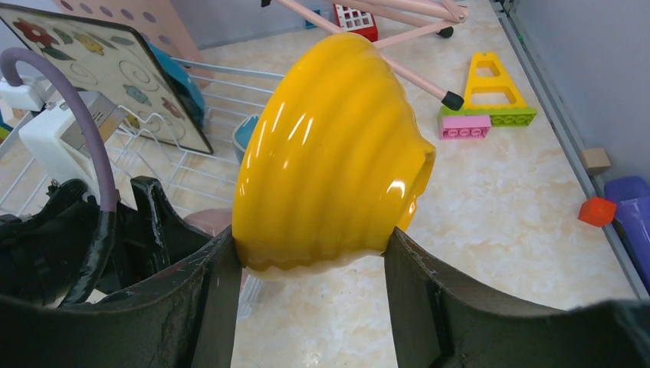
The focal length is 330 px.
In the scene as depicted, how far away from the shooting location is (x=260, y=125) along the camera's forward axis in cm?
11.2

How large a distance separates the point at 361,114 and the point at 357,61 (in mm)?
22

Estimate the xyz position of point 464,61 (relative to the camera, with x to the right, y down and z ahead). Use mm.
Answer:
(230, -206, 545)

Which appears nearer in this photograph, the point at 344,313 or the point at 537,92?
the point at 344,313

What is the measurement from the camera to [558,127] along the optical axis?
479mm

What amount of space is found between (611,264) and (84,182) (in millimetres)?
542

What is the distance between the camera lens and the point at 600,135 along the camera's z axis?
45.5 cm

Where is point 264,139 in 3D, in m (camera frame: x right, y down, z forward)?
(-0.020, -0.015, 0.111)

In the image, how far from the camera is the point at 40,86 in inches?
8.68

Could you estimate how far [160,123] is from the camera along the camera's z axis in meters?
0.48

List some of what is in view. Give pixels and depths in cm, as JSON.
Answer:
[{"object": "orange-yellow bowl", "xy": [329, 146], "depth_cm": 11.4}]

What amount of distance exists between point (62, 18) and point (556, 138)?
2.085 feet

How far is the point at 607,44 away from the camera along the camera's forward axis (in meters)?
0.42

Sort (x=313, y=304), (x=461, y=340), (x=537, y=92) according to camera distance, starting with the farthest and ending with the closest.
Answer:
1. (x=537, y=92)
2. (x=313, y=304)
3. (x=461, y=340)

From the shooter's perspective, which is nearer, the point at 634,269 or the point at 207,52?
the point at 634,269

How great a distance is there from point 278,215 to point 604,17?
52.5 cm

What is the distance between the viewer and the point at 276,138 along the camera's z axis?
11.1cm

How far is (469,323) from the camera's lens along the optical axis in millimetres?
65
